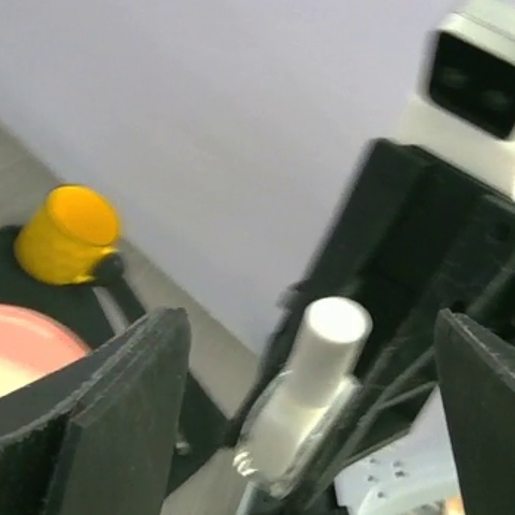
So how far away from us is the yellow cup in this picture?
Its depth is about 61 cm.

Determine whether the yellow cup is narrower than 5.5 cm.
no

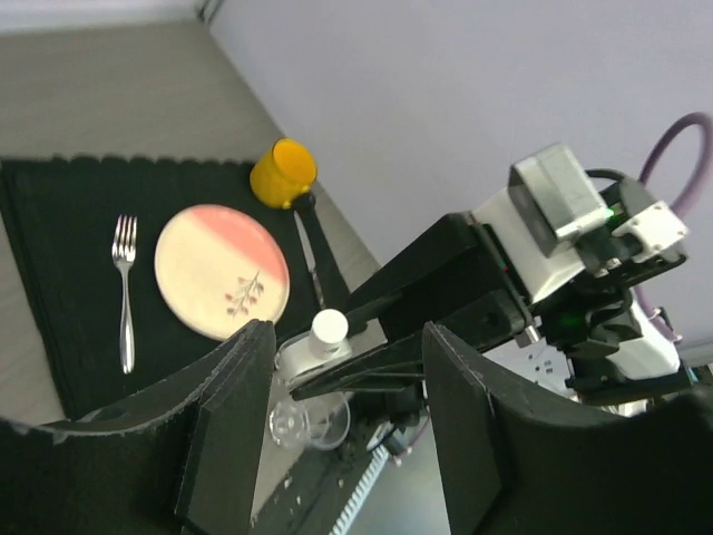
So how far away from us is the cap in this picture?
Its depth is about 20 cm.

Determine whether the cap is narrower than 3 cm.
yes

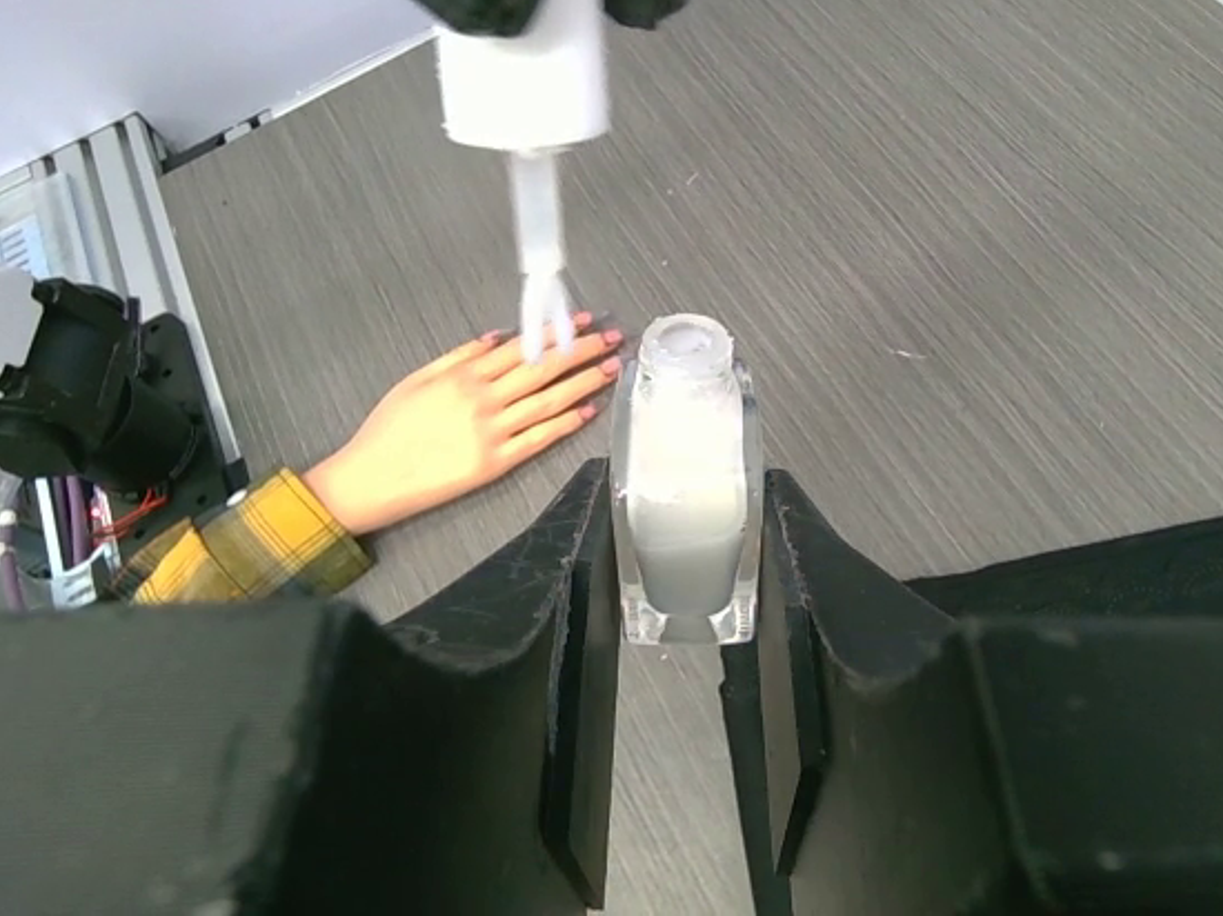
So how far away from us is the polish bottle in this picture?
Its depth is about 12 cm.

Determine whether the polish bottle is narrower than 4 cm.
yes

